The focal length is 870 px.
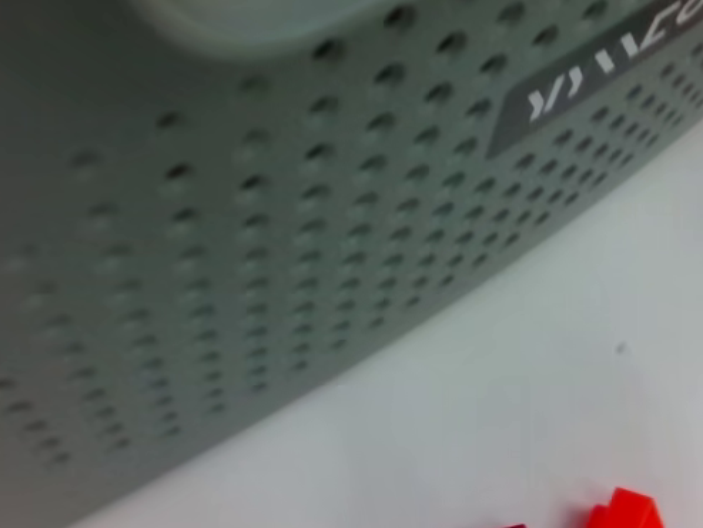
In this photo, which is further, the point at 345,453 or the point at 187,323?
the point at 345,453

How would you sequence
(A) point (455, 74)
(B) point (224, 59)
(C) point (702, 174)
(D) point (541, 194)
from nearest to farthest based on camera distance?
(B) point (224, 59)
(A) point (455, 74)
(D) point (541, 194)
(C) point (702, 174)

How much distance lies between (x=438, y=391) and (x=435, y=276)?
50mm

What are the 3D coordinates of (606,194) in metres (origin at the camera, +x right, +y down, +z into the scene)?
(0.071, -0.019, 0.246)

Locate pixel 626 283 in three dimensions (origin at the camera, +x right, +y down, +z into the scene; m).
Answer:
(0.079, 0.006, 0.254)

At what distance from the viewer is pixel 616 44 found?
154 mm

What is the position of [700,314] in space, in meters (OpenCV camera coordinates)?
(0.100, 0.015, 0.252)

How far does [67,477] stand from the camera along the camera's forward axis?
163mm

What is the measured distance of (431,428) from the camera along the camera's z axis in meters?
0.228

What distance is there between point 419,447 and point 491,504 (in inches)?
0.89

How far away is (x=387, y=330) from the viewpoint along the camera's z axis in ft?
0.685

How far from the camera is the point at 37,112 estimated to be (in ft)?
0.251

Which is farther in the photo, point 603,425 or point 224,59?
point 603,425

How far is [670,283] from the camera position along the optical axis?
0.256 m

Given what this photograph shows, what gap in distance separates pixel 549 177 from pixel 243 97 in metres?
0.110

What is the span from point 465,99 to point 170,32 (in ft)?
0.220

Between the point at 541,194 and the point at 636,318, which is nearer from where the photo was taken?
the point at 541,194

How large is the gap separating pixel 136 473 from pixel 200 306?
0.227 feet

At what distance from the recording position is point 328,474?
0.220 m

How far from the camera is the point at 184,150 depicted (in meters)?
0.096

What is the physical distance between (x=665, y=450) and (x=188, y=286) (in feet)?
0.515

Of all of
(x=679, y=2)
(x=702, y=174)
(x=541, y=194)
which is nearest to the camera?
(x=679, y=2)

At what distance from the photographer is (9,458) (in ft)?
0.458
